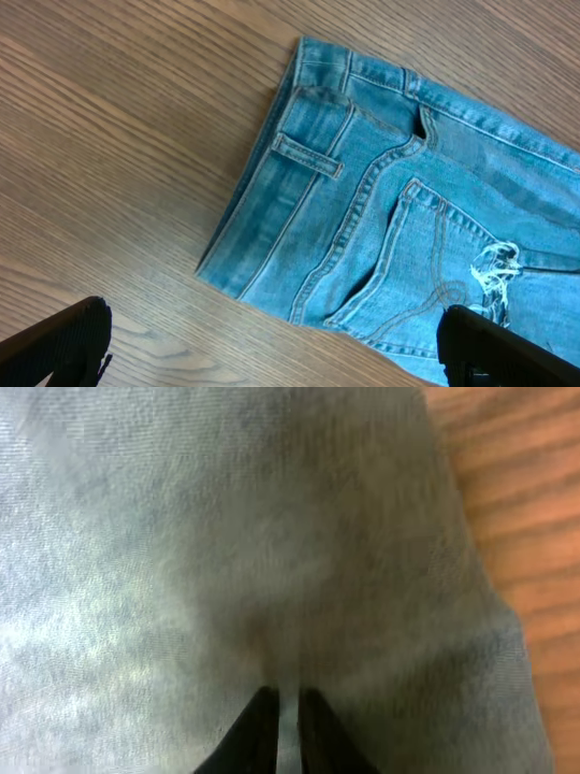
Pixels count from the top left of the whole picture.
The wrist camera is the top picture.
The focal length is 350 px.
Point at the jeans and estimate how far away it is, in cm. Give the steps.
Position in the image: (383, 193)
Endpoints: (393, 360), (503, 113)
Size in the image = sqrt((503 - 393)^2 + (360 - 113)^2) = 270 px
Physical size: about 23.3 cm
Distance = focal length * physical size / size in the image = 350 * 23.3 / 270 = 30.2 cm
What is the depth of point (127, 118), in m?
0.278
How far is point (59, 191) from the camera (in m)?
0.289
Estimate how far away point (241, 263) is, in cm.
29.9
